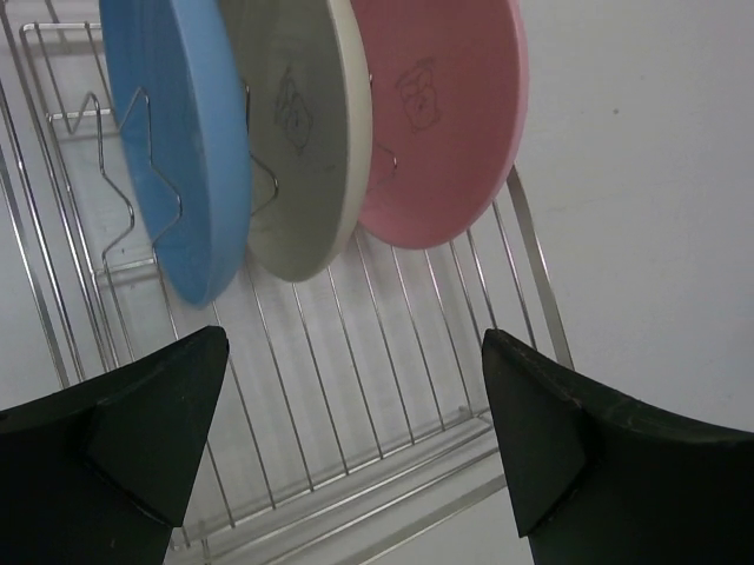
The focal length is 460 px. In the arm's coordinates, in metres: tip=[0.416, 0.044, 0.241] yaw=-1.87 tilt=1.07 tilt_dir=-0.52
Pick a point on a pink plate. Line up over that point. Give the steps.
Pink plate: at (449, 65)
Going straight down, the gripper lands at: (254, 346)
Error right in the picture: about 0.090 m
Error up in the picture: about 0.167 m
Picture right, in the arm's axes = (cos(yaw), sin(yaw)) = (cos(-1.87), sin(-1.87)) = (-0.295, -0.956)
Picture up, in the arm's axes = (-sin(yaw), cos(yaw)) = (0.956, -0.295)
Move = error right * picture right + error up * picture up = 0.090 * (-0.295, -0.956) + 0.167 * (0.956, -0.295) = (0.133, -0.135) m
Goal = tip + move = (0.416, 0.044) + (0.133, -0.135) = (0.549, -0.091) m
Distance to move = sqrt(0.133^2 + (-0.135)^2) = 0.190 m
Lined up before the move (within 0.02 m)? 0.190 >= 0.02, so no
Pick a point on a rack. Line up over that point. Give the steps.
Rack: at (355, 399)
Going straight down, the gripper lands at: (254, 346)
Error right in the picture: about 0.085 m
Error up in the picture: about -0.044 m
Picture right, in the arm's axes = (cos(yaw), sin(yaw)) = (cos(-1.87), sin(-1.87)) = (-0.295, -0.956)
Picture up, in the arm's axes = (-sin(yaw), cos(yaw)) = (0.956, -0.295)
Move = error right * picture right + error up * picture up = 0.085 * (-0.295, -0.956) + (-0.044) * (0.956, -0.295) = (-0.067, -0.068) m
Goal = tip + move = (0.416, 0.044) + (-0.067, -0.068) = (0.349, -0.024) m
Distance to move = sqrt((-0.067)^2 + (-0.068)^2) = 0.095 m
Lined up before the move (within 0.02 m)? 0.095 >= 0.02, so no
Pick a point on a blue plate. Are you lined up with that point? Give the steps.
Blue plate: at (186, 75)
Going straight down, the gripper lands at: (254, 346)
Error right in the picture: about -0.054 m
Error up in the picture: about 0.094 m
Picture right, in the arm's axes = (cos(yaw), sin(yaw)) = (cos(-1.87), sin(-1.87)) = (-0.295, -0.956)
Picture up, in the arm's axes = (-sin(yaw), cos(yaw)) = (0.956, -0.295)
Move = error right * picture right + error up * picture up = -0.054 * (-0.295, -0.956) + 0.094 * (0.956, -0.295) = (0.106, 0.024) m
Goal = tip + move = (0.416, 0.044) + (0.106, 0.024) = (0.522, 0.068) m
Distance to move = sqrt(0.106^2 + 0.024^2) = 0.109 m
Lined up (within 0.02 m)? 0.109 >= 0.02, so no
